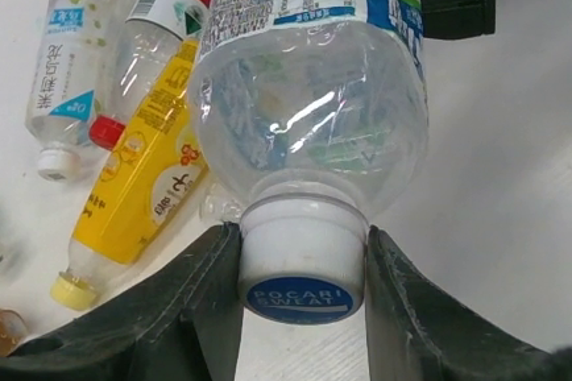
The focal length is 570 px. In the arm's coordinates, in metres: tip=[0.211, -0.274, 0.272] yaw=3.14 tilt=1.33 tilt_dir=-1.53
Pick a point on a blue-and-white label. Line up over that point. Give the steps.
Blue-and-white label: at (291, 299)
Where the gripper would land: (303, 237)
Gap right in the picture ≈ 0.000 m
Gap up in the picture ≈ -0.018 m
Picture right, in the arm's axes = (cos(yaw), sin(yaw)) = (cos(3.14), sin(3.14)) = (-1.000, 0.002)
Picture up, in the arm's axes = (-sin(yaw), cos(yaw)) = (-0.002, -1.000)
Move = gap right × picture right + gap up × picture up = 0.000 × (-1.000, 0.002) + (-0.018) × (-0.002, -1.000) = (0.000, 0.018) m
New position = tip + move = (0.211, -0.274) + (0.000, 0.018) = (0.211, -0.256) m
Distance to move = √(0.000² + 0.018²) = 0.018 m
Lined up to begin with (within 0.02 m)? 0.018 < 0.02, so yes
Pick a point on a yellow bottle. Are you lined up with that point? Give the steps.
Yellow bottle: at (152, 170)
Where the gripper would land: (303, 237)
Gap right in the picture ≈ -0.156 m
Gap up in the picture ≈ 0.129 m
Picture right, in the arm's axes = (cos(yaw), sin(yaw)) = (cos(3.14), sin(3.14)) = (-1.000, 0.002)
Picture up, in the arm's axes = (-sin(yaw), cos(yaw)) = (-0.002, -1.000)
Move = gap right × picture right + gap up × picture up = -0.156 × (-1.000, 0.002) + 0.129 × (-0.002, -1.000) = (0.156, -0.129) m
New position = tip + move = (0.211, -0.274) + (0.156, -0.129) = (0.367, -0.403) m
Distance to move = √(0.156² + (-0.129)²) = 0.202 m
Lined up (within 0.02 m)? 0.202 ≥ 0.02, so no
